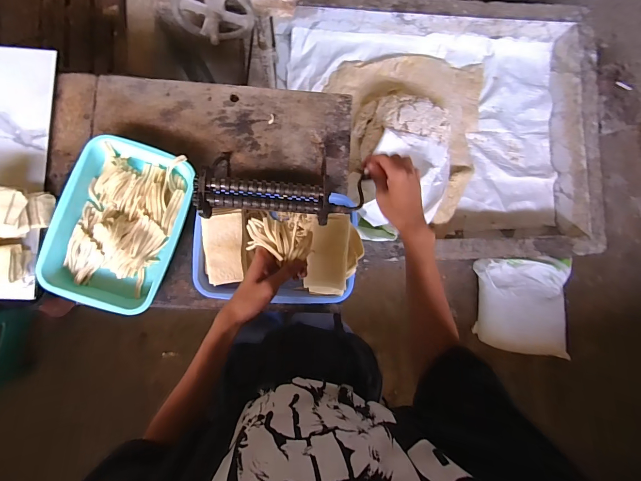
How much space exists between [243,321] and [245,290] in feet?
0.138

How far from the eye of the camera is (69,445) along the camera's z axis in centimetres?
144.4

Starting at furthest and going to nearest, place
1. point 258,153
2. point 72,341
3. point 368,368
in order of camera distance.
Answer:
point 72,341
point 258,153
point 368,368

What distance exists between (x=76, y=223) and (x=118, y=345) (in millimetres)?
1084

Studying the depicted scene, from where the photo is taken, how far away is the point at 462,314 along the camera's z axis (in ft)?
5.443

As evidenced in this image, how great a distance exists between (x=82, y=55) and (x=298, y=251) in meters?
1.089

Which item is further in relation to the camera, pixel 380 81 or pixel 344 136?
pixel 380 81

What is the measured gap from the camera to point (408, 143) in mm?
1370

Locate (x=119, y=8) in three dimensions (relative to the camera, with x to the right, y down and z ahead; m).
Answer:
(-0.607, -0.701, 1.004)

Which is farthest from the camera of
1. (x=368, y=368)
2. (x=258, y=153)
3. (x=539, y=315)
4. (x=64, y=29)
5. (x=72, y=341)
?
(x=539, y=315)

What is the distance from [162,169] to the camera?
674mm

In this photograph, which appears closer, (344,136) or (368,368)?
(368,368)

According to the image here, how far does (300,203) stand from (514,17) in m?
1.574

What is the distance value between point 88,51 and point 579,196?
2.026 meters

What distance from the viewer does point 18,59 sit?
66.2 cm

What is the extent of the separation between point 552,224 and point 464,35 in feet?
3.338

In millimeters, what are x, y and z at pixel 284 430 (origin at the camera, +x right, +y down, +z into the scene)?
(-39, 204, 357)

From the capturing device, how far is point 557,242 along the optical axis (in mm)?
1489

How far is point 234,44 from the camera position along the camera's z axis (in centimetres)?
105.2

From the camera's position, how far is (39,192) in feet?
2.066

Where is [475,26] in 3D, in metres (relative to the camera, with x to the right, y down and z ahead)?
(0.718, -0.990, 1.540)

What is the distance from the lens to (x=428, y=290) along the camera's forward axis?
48.7 centimetres

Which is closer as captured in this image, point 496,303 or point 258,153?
point 258,153
